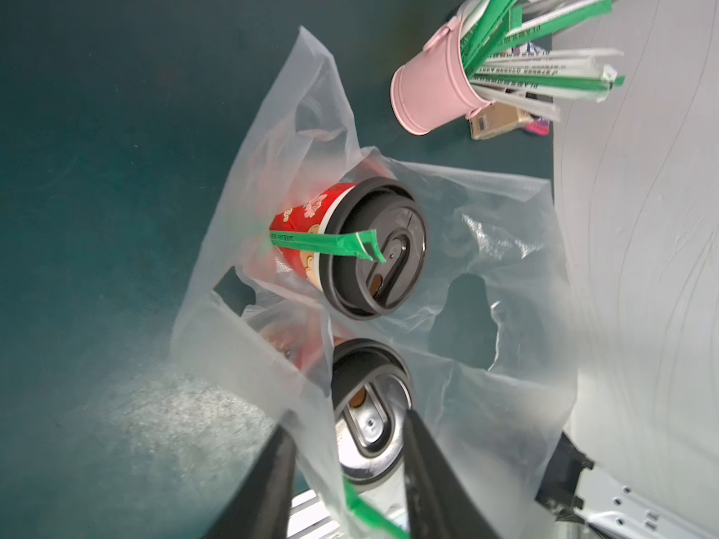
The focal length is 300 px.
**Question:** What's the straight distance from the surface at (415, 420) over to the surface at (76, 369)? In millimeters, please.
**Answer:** 290 millimeters.

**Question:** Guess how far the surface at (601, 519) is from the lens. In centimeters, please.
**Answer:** 38.2 centimeters.

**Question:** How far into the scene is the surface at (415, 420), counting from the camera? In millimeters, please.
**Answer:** 90 millimeters.

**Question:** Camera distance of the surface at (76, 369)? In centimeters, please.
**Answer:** 23.8 centimeters.

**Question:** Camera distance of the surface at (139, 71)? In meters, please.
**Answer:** 0.252 meters.

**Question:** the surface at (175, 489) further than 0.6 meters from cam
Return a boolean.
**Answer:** False

